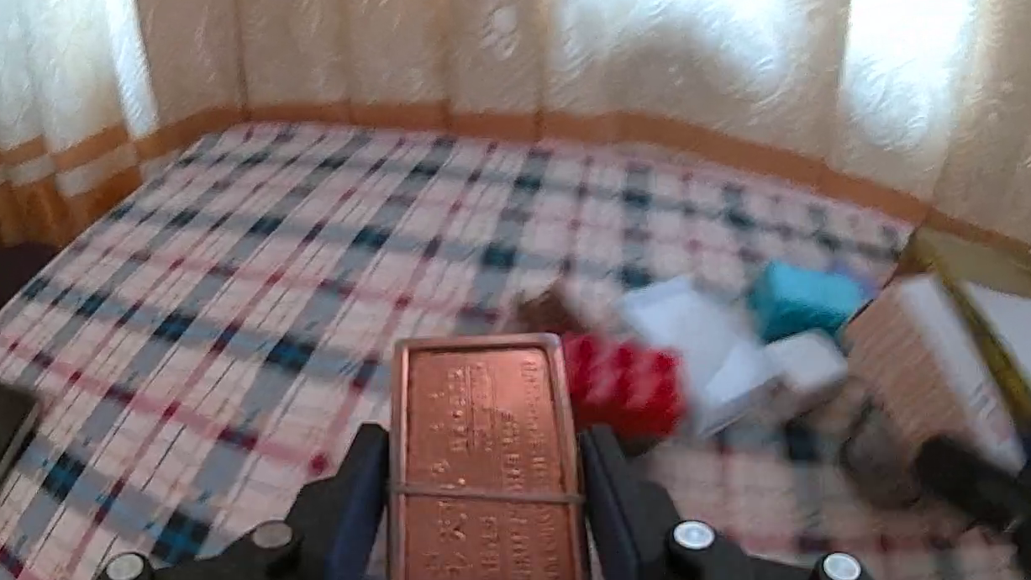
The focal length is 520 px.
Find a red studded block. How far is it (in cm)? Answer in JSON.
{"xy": [621, 377], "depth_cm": 18.7}
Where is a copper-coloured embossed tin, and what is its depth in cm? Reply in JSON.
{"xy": [486, 491], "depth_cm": 10.3}
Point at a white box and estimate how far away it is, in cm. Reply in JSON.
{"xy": [701, 340], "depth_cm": 22.2}
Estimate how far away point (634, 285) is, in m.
0.292
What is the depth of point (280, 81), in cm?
45.3
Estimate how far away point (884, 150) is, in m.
0.357
